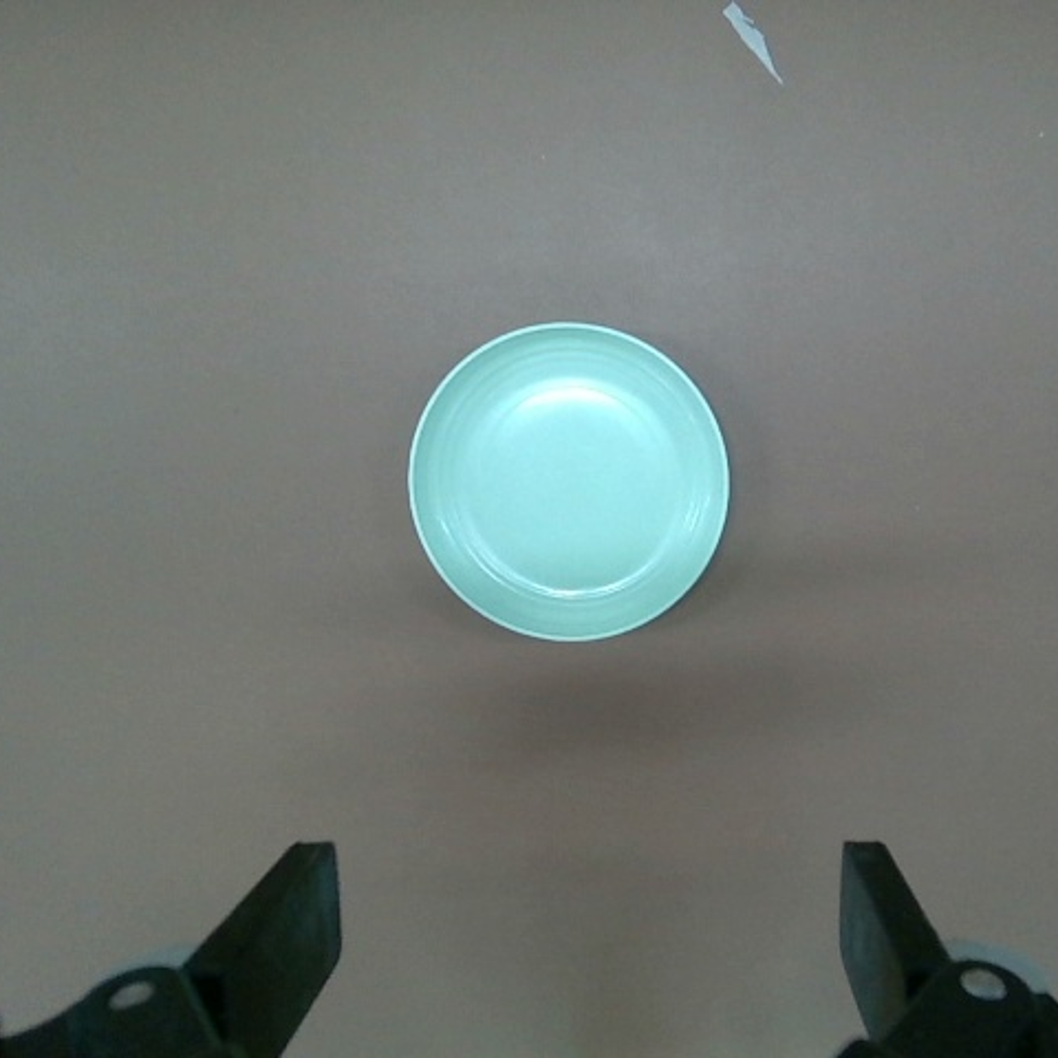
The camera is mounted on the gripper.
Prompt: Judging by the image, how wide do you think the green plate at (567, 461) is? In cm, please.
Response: 19.6 centimetres.

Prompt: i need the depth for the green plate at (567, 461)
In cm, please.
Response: 54.5 centimetres.

